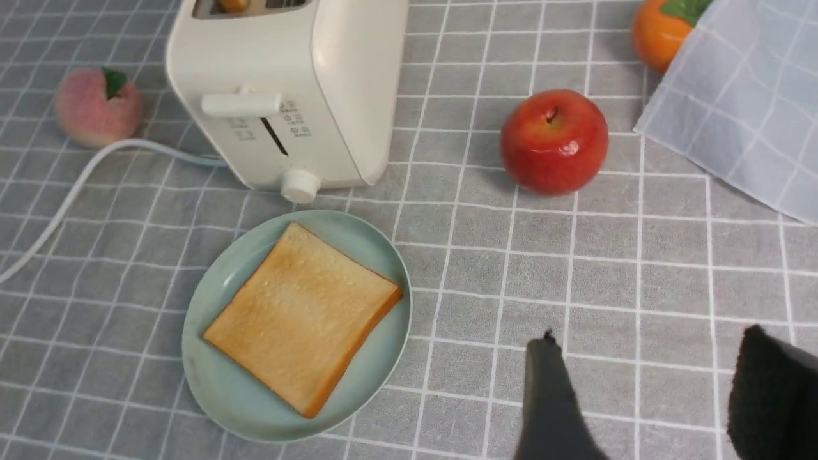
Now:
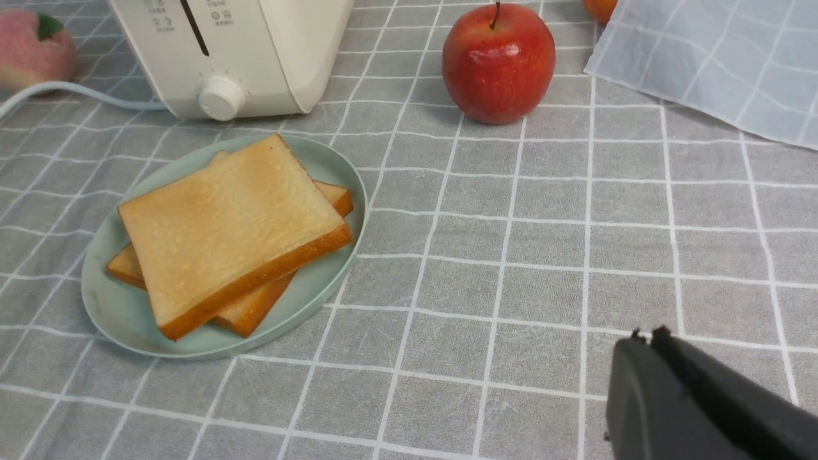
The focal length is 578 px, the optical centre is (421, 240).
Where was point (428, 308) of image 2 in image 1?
[503, 398]
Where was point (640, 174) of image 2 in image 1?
[685, 257]
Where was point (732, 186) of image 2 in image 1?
[767, 274]
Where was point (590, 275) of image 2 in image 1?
[641, 367]
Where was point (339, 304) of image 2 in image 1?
[426, 390]
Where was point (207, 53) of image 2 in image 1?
[286, 154]
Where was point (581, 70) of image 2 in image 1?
[631, 128]
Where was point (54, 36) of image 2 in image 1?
[121, 92]
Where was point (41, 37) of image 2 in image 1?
[109, 96]
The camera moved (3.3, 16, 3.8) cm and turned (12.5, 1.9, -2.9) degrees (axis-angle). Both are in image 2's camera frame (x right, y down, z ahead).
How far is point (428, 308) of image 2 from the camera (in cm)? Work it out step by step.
In image 1: (503, 398)
Lens distortion: small
Corrected for the turn = (503, 398) rotated by (-12.5, -1.9, 2.9) degrees = (478, 548)
Disparity in y = 548 - 308 = 240 px
Pixels from centre = 548 - 240 = 308 px
Depth = (focal length * move down - pixels from centre * move ahead) / disparity = (578 * 16 - 308 * 3.8) / 240 = (9248 - 1170.4) / 240 = 8077.6 / 240 = 33.7 cm
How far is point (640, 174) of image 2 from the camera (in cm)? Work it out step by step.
In image 1: (685, 257)
Lens distortion: small
Corrected for the turn = (685, 257) rotated by (-12.5, -1.9, 2.9) degrees = (666, 398)
Disparity in y = 398 - 174 = 224 px
Pixels from centre = 398 - 240 = 158 px
Depth = (focal length * move down - pixels from centre * move ahead) / disparity = (578 * 16 - 158 * 3.8) / 224 = (9248 - 600.4) / 224 = 8647.6 / 224 = 38.6 cm
